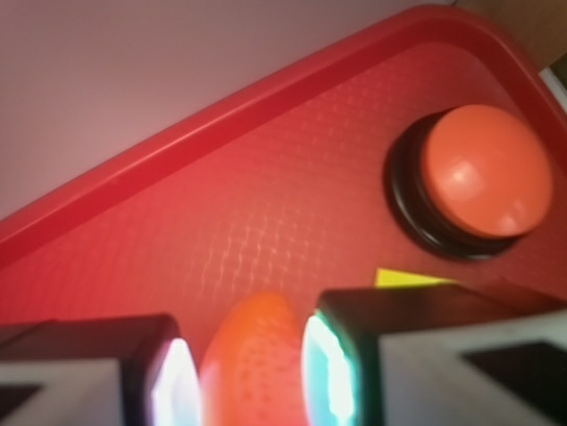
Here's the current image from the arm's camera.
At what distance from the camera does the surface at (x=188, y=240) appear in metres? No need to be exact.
0.19 metres
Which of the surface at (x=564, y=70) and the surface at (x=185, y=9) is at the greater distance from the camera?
The surface at (x=564, y=70)
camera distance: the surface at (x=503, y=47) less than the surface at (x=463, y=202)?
Nope
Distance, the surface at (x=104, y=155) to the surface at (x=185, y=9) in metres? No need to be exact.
0.09 metres
